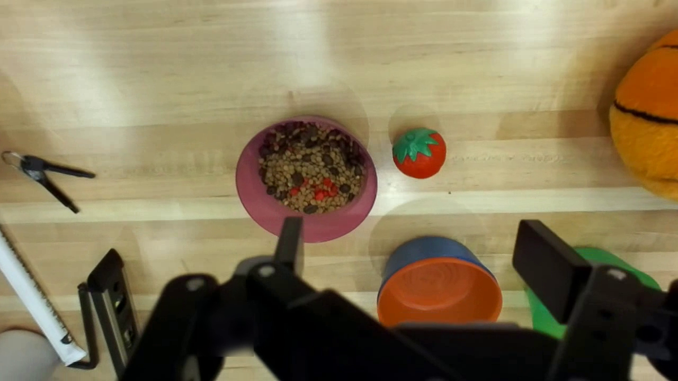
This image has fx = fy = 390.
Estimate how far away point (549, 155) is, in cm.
35.7
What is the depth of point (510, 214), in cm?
38.7
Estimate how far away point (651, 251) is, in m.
0.404
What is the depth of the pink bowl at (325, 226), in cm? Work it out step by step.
True span ≈ 11.5 cm
Opposite edges: (261, 226), (352, 134)
Apparent span = sqrt((352 - 261)^2 + (226 - 134)^2) = 129 px
Depth = focal length * true span / apparent span = 390 * 11.5 / 129 = 34.8 cm
